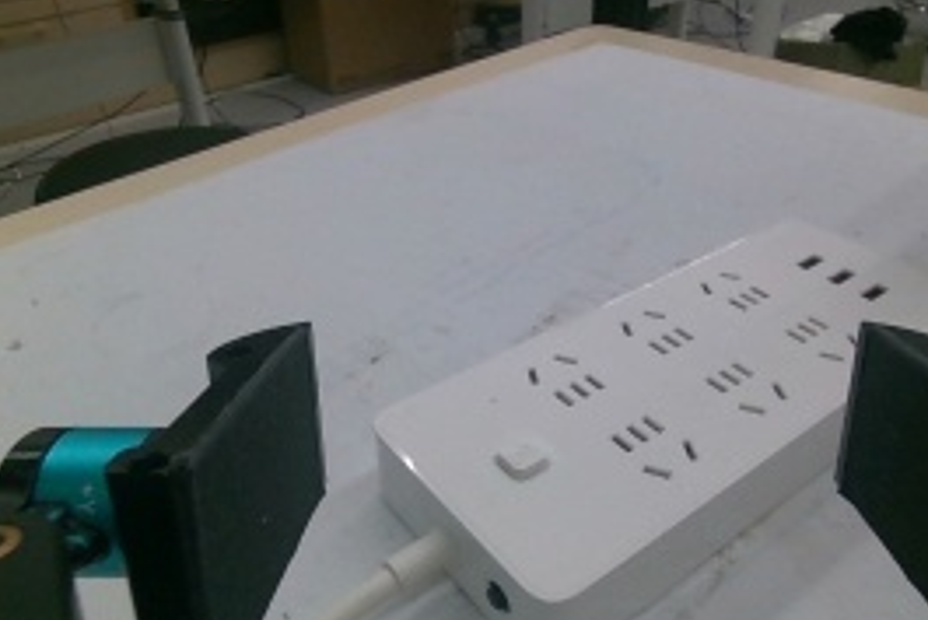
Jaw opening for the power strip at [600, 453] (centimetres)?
Approximately 8.9 cm.
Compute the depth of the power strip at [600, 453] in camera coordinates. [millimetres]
Approximately 217 mm.
